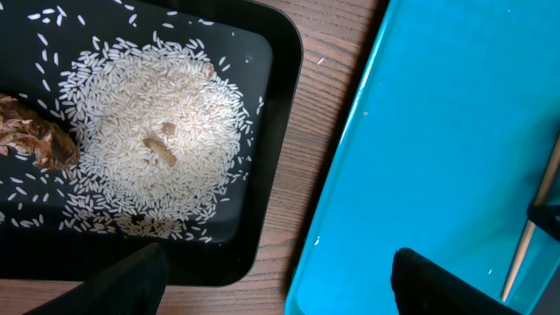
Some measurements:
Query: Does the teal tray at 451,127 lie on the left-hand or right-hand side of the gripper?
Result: Right.
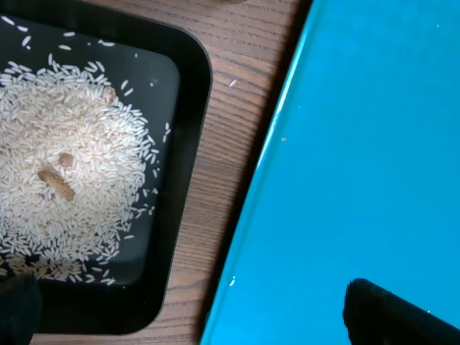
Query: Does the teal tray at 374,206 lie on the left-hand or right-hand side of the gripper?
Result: Right.
